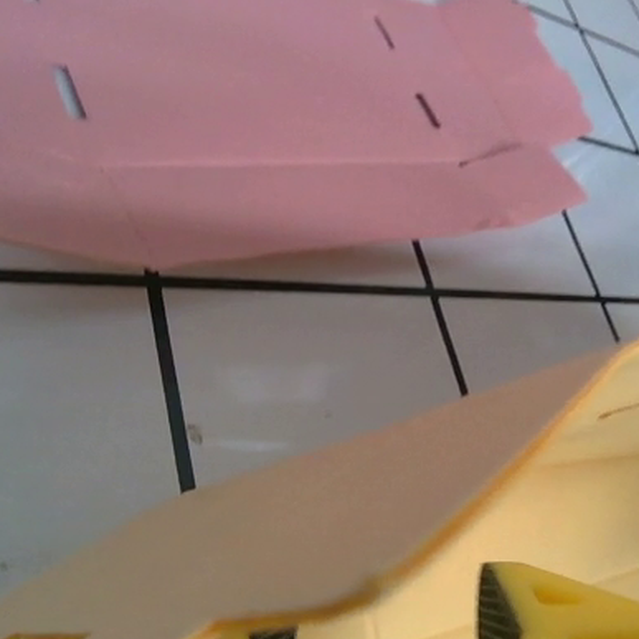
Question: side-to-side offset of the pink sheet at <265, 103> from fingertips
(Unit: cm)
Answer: 4.2 centimeters left

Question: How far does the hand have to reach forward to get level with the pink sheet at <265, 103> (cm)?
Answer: approx. 17.4 centimeters

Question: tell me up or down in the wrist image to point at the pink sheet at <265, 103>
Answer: up

